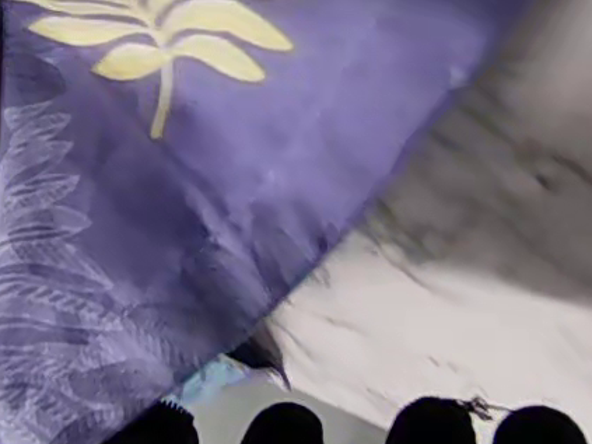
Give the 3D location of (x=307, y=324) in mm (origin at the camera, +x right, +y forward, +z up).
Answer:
(3, 304, -39)

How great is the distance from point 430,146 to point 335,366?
7.34 inches

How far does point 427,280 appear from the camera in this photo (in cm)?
21.8

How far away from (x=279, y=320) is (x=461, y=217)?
0.475 feet

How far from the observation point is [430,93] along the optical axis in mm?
122

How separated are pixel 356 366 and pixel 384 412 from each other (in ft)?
0.179

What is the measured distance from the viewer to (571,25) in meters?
0.115

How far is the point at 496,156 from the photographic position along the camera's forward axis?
153 millimetres

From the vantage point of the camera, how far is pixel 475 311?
8.78 inches

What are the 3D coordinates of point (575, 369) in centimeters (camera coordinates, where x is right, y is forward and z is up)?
(7.7, 22.8, -4.0)

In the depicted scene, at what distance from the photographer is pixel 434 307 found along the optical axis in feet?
0.763

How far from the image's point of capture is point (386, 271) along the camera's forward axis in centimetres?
22.4

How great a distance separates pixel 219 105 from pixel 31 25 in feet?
0.131

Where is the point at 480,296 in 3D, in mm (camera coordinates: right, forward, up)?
(48, 212, -19)

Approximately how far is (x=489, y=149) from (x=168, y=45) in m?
0.065

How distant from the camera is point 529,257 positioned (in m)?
0.182

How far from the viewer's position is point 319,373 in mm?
355

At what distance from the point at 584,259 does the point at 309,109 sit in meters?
0.076
